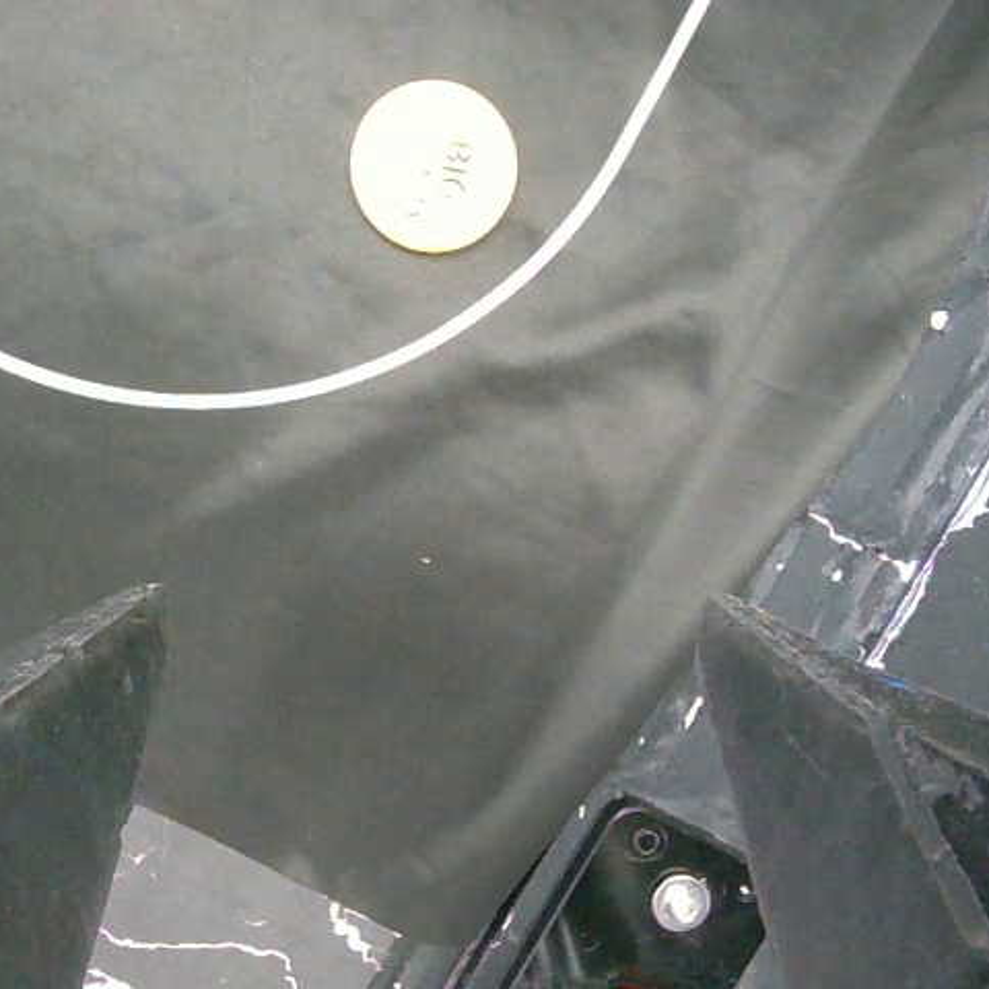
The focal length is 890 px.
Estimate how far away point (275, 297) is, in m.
0.28
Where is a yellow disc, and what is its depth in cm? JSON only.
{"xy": [431, 149], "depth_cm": 27.1}
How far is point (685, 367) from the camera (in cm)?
28.4
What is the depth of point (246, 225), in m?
0.27
